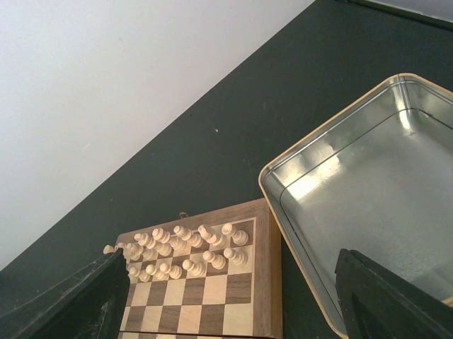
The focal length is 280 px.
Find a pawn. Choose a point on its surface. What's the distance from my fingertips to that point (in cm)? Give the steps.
Where the fingertips would meet: pixel (231, 266), depth ≈ 9.6 cm
Pawn: pixel (236, 257), depth ≈ 28.9 cm
Forward = object depth - fingertip depth = 28.9 - 9.6 = 19.3 cm
Right of the fingertips ≈ 1.1 cm
Down from the fingertips ≈ 5.8 cm
Straight-line distance = sqrt(forward^2 + right^2 + down^2) = sqrt(19.3^2 + 1.1^2 + 5.8^2) = 20.2 cm
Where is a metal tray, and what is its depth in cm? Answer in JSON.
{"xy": [364, 185], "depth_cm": 28.6}
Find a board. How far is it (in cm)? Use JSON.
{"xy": [233, 300], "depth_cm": 27.8}
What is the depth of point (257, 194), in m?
0.37
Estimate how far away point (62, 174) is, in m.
0.69
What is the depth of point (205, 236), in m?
0.30
